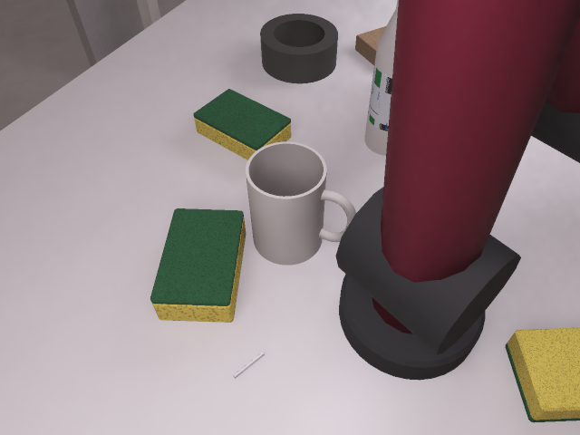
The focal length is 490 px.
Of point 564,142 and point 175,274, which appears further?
point 175,274

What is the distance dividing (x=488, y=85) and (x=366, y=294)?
0.913 feet

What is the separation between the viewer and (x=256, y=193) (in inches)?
17.66

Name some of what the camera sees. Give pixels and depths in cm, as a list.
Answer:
- sponge (241, 123): 61.9 cm
- mug (293, 217): 45.8 cm

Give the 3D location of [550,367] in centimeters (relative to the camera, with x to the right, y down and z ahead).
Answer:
(22.3, 12.8, 40.9)

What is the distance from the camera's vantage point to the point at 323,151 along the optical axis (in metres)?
0.631

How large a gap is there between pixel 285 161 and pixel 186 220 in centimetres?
11.9

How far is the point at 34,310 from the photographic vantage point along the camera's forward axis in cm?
48.9

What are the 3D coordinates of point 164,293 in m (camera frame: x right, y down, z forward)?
(-0.115, 0.069, 0.455)

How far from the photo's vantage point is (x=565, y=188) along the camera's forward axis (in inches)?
23.00

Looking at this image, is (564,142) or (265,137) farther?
(265,137)

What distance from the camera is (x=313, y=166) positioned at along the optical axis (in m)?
0.492

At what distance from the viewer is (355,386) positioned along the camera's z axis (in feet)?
1.424

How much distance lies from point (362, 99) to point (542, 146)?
0.825ft

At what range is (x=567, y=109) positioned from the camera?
0.304m

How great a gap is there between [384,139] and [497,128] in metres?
0.381

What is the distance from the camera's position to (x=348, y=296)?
1.486 ft
